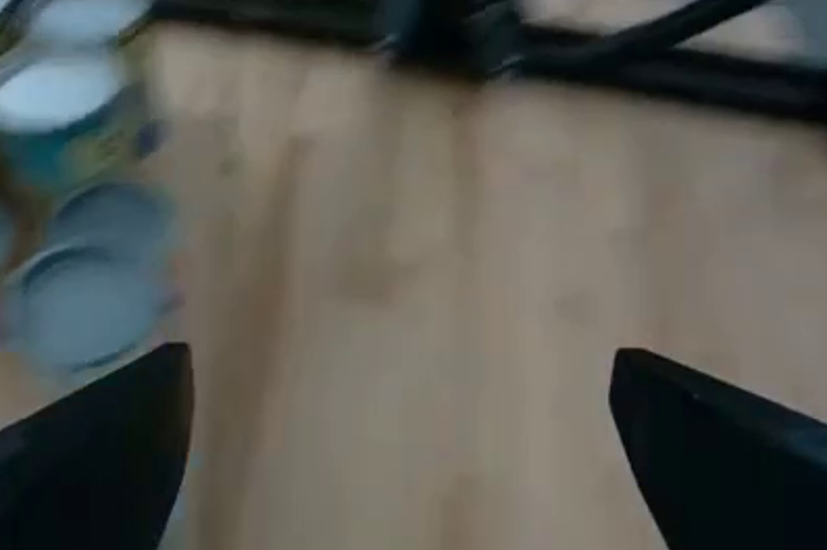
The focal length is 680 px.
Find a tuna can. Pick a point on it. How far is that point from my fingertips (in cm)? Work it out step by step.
Where the fingertips would meet: pixel (419, 385), depth ≈ 11.0 cm
Tuna can: pixel (53, 107), depth ≈ 31.2 cm
Forward = object depth − fingertip depth = 31.2 − 11.0 = 20.2 cm
Right of the fingertips ≈ -15.1 cm
Down from the fingertips ≈ -9.3 cm
Distance = √(forward² + right² + down²) = √(20.2² + (-15.1)² + (-9.3)²) = 26.9 cm
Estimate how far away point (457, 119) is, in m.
0.549
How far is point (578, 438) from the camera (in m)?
0.397
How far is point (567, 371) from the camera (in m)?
0.422
